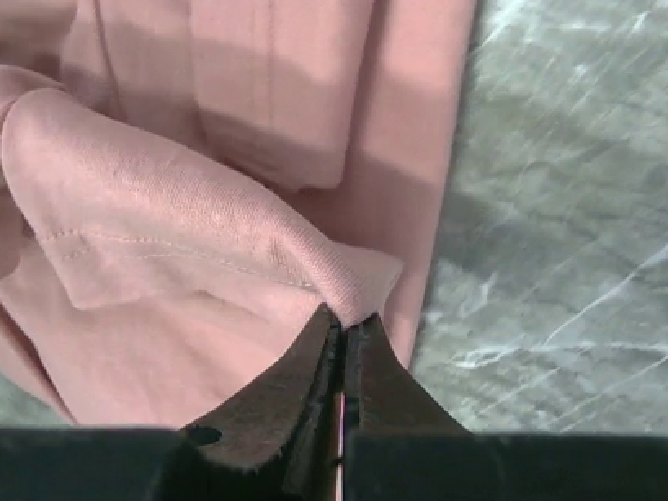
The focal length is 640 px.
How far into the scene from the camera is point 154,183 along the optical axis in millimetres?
151

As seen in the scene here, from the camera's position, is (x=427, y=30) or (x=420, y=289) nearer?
(x=427, y=30)

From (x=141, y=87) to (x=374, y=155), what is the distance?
78mm

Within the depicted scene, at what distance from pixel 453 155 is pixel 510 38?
37 mm

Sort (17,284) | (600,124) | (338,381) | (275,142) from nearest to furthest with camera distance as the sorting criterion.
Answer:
(338,381), (600,124), (275,142), (17,284)

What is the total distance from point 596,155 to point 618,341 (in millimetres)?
57

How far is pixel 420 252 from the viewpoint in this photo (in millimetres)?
198

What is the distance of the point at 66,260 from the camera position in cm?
18.1

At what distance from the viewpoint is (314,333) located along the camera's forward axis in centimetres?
12.2

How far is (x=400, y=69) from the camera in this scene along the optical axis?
178mm

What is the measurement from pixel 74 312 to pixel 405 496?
22.1 centimetres

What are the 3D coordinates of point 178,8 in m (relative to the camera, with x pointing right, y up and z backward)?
(-0.046, 0.072, -0.193)

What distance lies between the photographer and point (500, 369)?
209 millimetres

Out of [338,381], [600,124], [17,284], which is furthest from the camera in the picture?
[17,284]

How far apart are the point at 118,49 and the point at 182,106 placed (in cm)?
2.8

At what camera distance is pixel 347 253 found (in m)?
0.143

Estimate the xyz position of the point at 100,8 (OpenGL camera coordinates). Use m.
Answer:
(-0.073, 0.076, -0.202)

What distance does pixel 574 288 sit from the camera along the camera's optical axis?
187mm

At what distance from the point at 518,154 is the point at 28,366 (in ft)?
0.660

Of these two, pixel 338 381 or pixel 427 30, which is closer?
pixel 338 381

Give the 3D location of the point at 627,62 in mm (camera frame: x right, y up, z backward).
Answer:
(76, 48, -159)

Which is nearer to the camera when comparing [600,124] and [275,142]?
[600,124]

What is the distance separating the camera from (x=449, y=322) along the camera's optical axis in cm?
21.0
